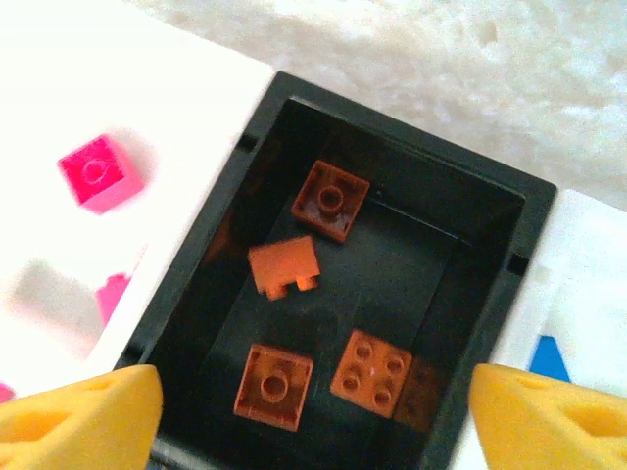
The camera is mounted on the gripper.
If a divider were set up midway between the pink lego seen at column 101, row 175 and the orange-brown lego seen at column 275, row 379, which compartment would the pink lego seen at column 101, row 175 end up in, from the camera's view: right or left?
Left

Claim one: the orange-brown lego seen at column 275, row 379 sits left of the pink lego seen at column 101, row 175. Claim two: the orange-brown lego seen at column 275, row 379 sits right of the pink lego seen at column 101, row 175. Which claim is true, the first claim or the second claim?
The second claim

